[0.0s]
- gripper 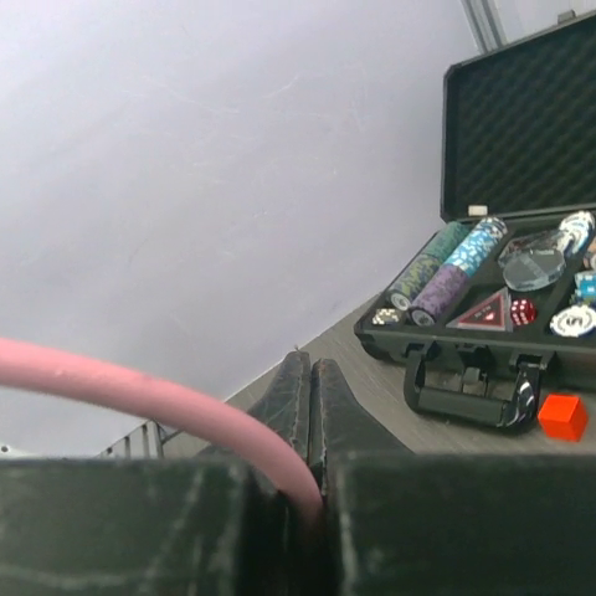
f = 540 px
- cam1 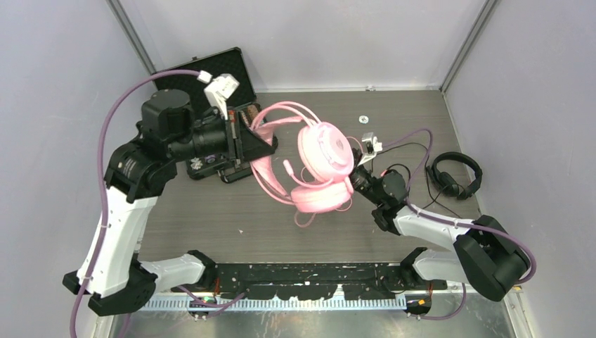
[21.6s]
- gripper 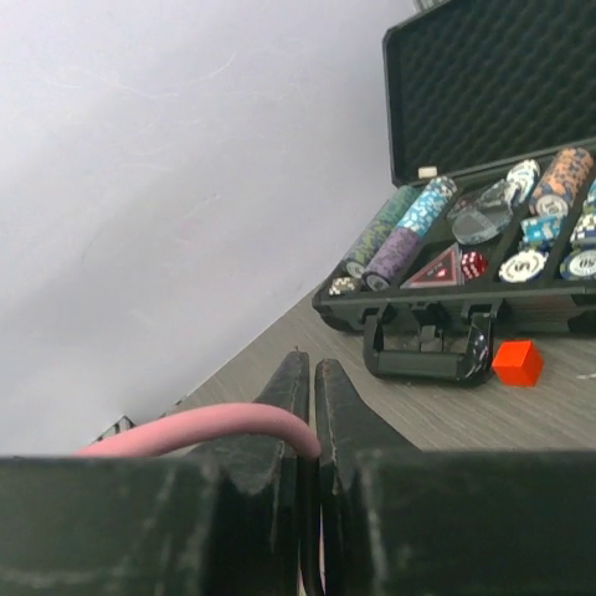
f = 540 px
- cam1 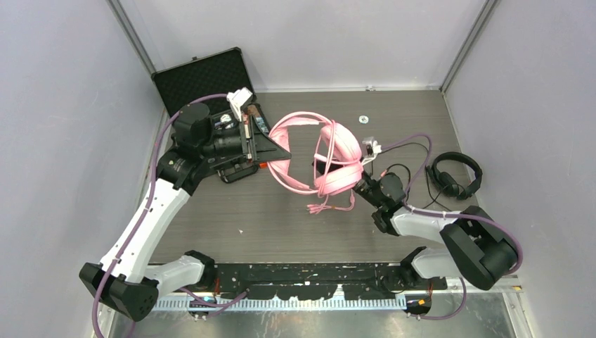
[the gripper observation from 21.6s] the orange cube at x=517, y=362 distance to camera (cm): 40
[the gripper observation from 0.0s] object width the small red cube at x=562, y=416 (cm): 4
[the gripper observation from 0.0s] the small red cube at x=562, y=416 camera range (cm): 40
